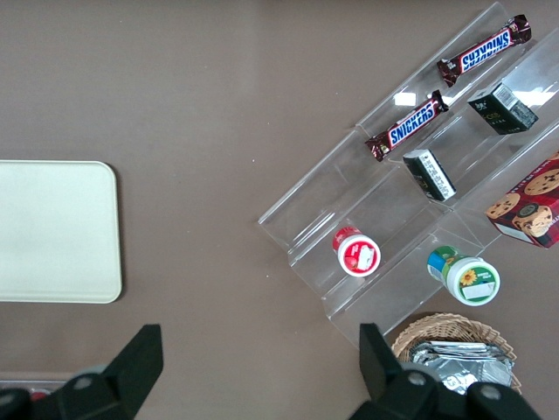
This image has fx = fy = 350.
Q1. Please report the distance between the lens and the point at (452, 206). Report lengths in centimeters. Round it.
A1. 51 centimetres

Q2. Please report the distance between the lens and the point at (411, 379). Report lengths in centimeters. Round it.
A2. 10 centimetres

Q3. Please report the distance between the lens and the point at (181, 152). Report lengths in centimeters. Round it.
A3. 60 centimetres

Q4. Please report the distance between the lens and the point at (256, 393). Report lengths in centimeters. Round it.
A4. 66 centimetres

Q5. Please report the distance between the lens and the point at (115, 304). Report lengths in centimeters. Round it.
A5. 64 centimetres

